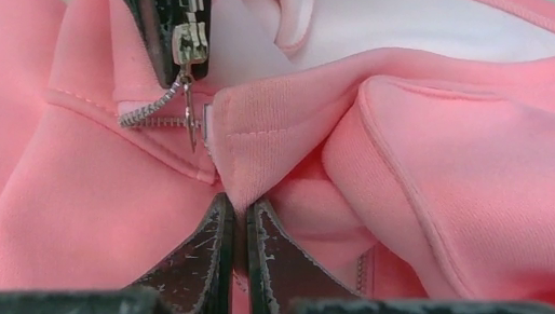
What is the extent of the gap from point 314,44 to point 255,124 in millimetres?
134

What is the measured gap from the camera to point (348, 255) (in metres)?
0.176

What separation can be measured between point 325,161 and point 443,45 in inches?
6.43

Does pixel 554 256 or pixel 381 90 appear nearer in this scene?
pixel 554 256

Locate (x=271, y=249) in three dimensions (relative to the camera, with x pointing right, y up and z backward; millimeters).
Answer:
(-1, -20, -103)

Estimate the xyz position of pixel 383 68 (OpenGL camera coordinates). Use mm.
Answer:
(40, 34, -180)

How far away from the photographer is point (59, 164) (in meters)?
0.168

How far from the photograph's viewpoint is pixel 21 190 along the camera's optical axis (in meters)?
0.161

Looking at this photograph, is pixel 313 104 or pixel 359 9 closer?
pixel 313 104

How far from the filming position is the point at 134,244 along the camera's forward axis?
17.0cm

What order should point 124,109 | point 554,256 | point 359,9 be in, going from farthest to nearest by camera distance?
1. point 359,9
2. point 124,109
3. point 554,256

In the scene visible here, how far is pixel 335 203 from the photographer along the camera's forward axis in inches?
6.17

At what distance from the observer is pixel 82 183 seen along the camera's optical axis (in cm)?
16.9

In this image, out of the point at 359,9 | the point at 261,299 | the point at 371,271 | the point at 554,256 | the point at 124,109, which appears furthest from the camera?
the point at 359,9

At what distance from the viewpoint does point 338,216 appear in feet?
0.515

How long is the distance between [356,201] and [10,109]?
144 millimetres

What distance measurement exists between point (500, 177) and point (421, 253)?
34 millimetres

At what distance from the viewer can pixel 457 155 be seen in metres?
0.153

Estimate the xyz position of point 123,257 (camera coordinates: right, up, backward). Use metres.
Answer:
(-0.055, -0.036, -0.166)

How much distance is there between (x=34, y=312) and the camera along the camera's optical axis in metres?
0.033

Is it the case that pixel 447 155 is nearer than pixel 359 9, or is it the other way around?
pixel 447 155

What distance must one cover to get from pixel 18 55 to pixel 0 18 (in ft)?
0.070

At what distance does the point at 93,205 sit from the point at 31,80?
2.60 inches
